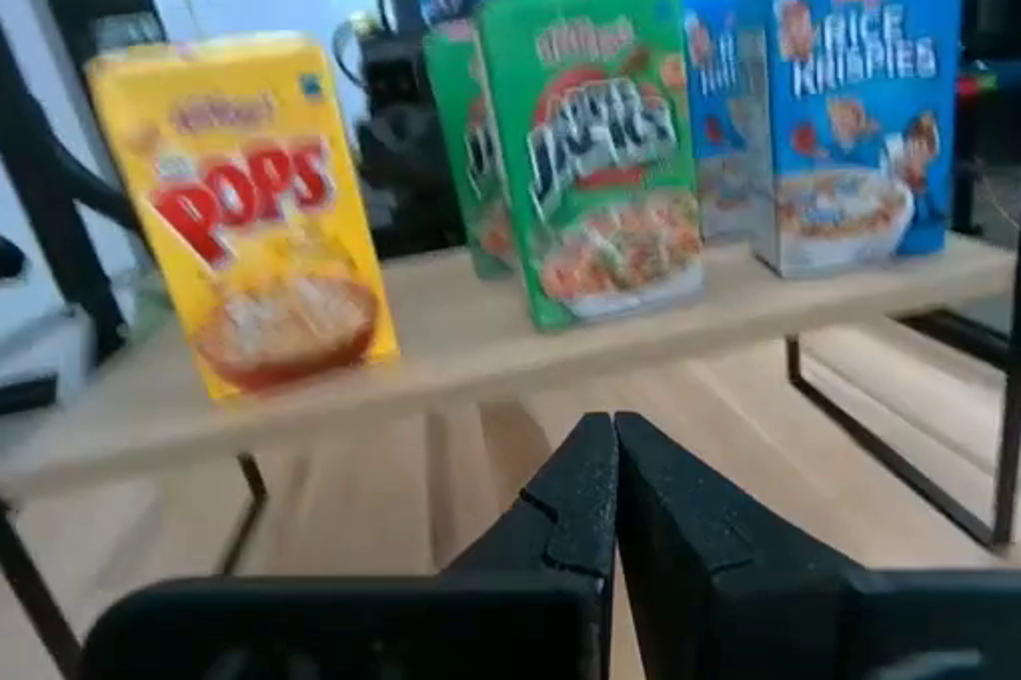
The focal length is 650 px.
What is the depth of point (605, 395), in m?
0.522
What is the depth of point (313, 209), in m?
0.247
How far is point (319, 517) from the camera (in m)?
0.438
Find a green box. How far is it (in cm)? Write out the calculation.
Position in the image: (577, 39)
Edge pixels: (500, 162), (689, 141)
Size in the image = sqrt((689 - 500)**2 + (162 - 141)**2) = 190 px
True size ~ 7.7 cm
Depth = focal length * true size / size in the image = 650 * 7.7 / 190 = 26.3 cm
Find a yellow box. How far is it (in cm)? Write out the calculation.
Position in the image: (217, 107)
Edge pixels: (202, 44), (286, 380)
Size in the image = sqrt((286 - 202)**2 + (380 - 44)**2) = 346 px
True size ~ 12.6 cm
Depth = focal length * true size / size in the image = 650 * 12.6 / 346 = 23.7 cm
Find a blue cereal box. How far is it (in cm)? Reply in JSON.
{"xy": [861, 35], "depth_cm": 25.5}
